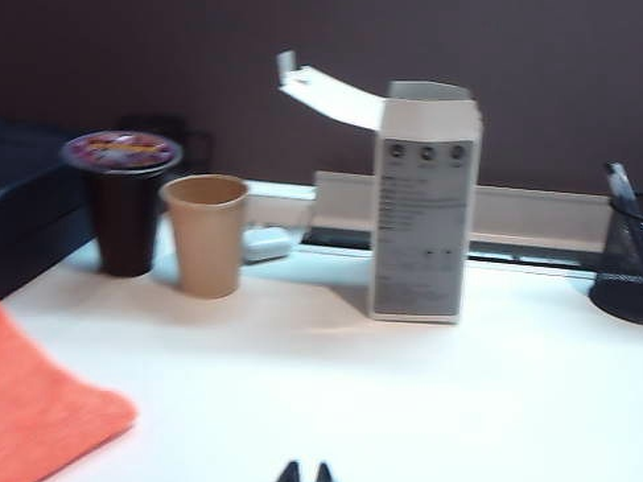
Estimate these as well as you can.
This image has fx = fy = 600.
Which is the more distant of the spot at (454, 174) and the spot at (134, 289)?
the spot at (134, 289)

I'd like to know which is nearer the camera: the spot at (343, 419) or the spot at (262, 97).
the spot at (343, 419)

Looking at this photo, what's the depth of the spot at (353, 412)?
0.404 meters

